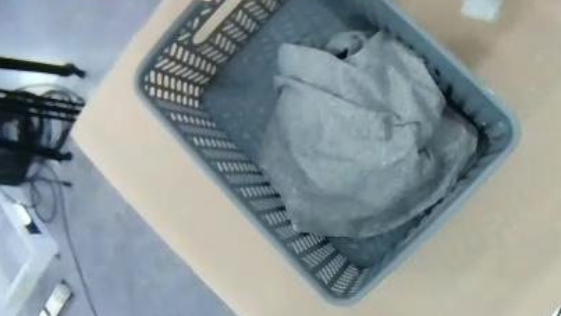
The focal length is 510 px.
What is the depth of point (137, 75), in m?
0.447
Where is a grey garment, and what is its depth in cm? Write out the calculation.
Pixel: (364, 148)
Endpoints: (313, 47), (407, 220)
Apparent size = sqrt((407 - 313)^2 + (220 - 47)^2) = 197 px
Real size ≈ 19.4 cm
Distance from the camera = focal length * real size / apparent size = 510 * 19.4 / 197 = 50.2 cm
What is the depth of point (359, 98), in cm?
45.7
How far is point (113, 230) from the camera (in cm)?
156.7
